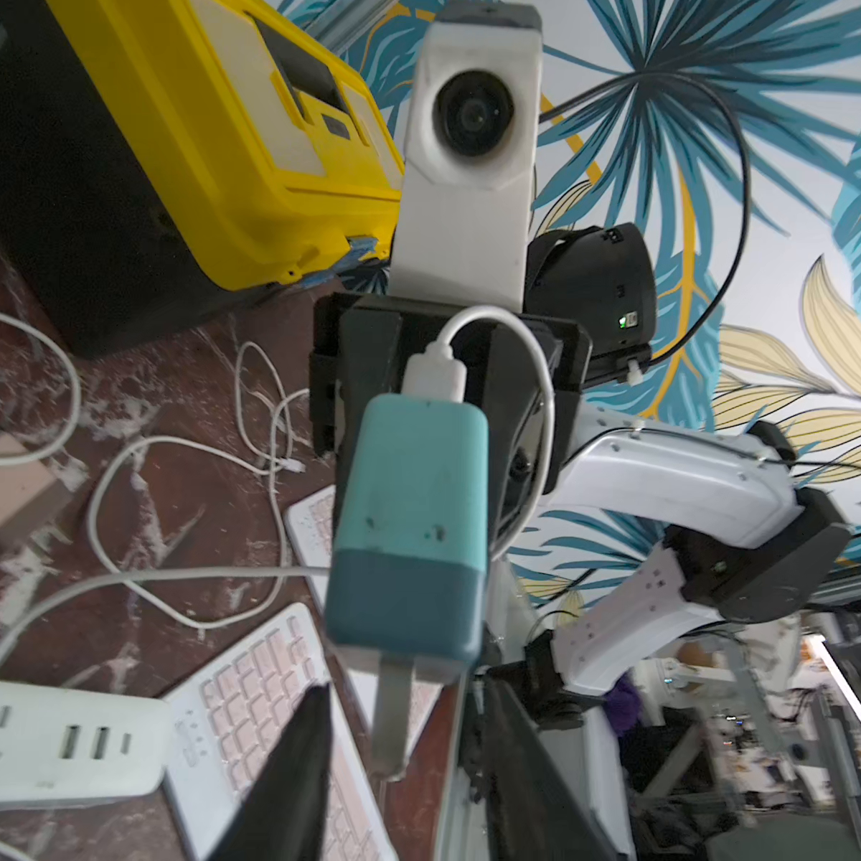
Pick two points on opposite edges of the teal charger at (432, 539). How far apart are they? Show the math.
Actual span ≈ 2.8 cm
Edge pixels: (337, 527), (488, 547)
Apparent span = √((488 - 337)² + (547 - 527)²) = 152 px
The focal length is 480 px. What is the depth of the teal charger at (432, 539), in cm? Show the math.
Depth = focal length × actual span / apparent span = 480 × 2.8 / 152 = 8.8 cm
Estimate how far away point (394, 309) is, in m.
0.16
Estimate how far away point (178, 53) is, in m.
0.23
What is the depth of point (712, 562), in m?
0.39
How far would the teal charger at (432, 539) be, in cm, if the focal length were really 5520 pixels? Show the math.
Depth = focal length × actual span / apparent span = 5520 × 2.8 / 152 = 101.7 cm
